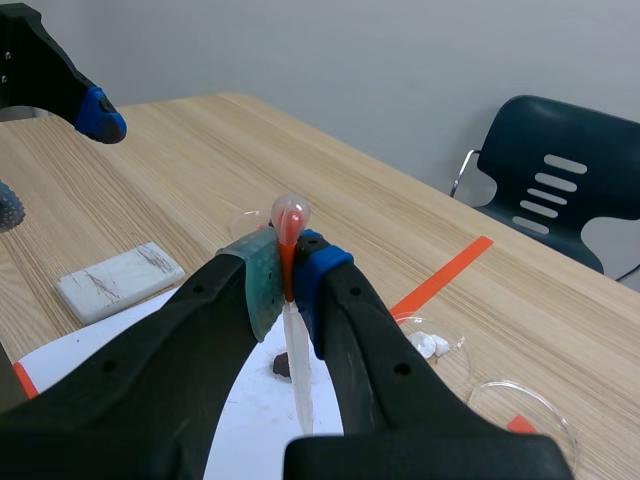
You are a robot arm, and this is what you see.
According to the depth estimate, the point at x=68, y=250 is 1.4 ft from the camera.
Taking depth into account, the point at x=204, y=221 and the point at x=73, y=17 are 4.2 ft apart.
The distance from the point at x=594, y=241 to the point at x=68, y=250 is 4.6 ft.
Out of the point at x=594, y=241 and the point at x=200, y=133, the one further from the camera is the point at x=594, y=241.
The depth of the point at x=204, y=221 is 1.6 ft.
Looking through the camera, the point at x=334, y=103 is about 4.2 ft away.
